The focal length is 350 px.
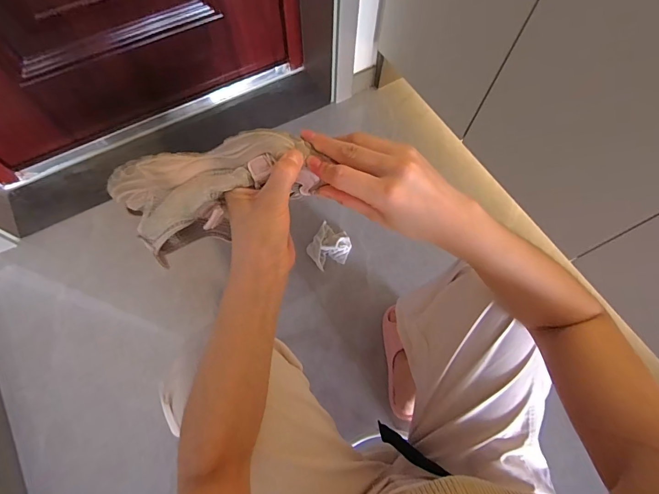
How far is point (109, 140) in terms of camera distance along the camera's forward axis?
1.093 metres

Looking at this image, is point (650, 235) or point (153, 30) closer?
point (650, 235)

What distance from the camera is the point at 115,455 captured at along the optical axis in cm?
80.4

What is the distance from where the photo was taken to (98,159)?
1104 mm

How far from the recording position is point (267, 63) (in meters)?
1.159

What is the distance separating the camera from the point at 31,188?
1061 mm

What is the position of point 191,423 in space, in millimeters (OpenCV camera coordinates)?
(-133, 170, 341)

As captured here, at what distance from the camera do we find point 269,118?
1.302 m

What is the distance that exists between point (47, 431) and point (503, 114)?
125.0 cm

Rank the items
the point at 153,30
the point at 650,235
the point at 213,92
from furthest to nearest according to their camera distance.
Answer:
the point at 213,92
the point at 153,30
the point at 650,235

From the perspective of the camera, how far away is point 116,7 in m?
0.815

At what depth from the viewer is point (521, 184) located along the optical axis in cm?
83.3

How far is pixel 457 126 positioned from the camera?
0.935m

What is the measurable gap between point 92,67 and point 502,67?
0.973 m

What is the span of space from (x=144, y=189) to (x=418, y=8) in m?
0.870

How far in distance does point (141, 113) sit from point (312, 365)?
2.916 ft

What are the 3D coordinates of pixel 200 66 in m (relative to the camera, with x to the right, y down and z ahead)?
(-0.379, -0.532, 1.045)

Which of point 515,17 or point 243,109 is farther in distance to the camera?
point 243,109

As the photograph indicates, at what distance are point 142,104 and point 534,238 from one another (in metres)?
1.209

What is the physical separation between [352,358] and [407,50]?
2.749 ft

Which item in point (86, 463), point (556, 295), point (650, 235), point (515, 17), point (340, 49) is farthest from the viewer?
point (340, 49)

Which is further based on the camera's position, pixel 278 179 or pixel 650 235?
pixel 650 235

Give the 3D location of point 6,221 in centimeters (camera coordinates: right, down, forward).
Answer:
(-87.3, -6.7, 95.9)
